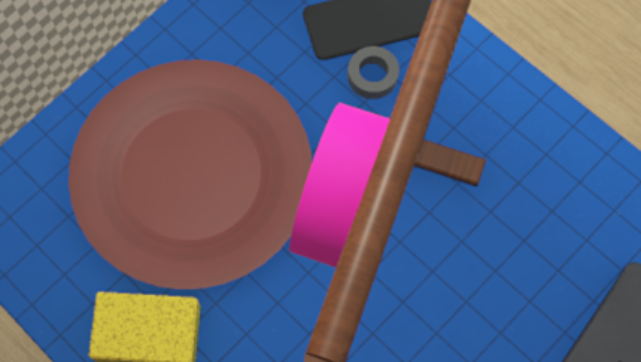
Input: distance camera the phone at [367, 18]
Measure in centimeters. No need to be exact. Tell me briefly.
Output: Approximately 104 centimetres.
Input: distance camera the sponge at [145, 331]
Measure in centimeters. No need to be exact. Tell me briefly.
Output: Approximately 88 centimetres.
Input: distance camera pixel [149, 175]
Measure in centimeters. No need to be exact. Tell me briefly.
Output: Approximately 97 centimetres.
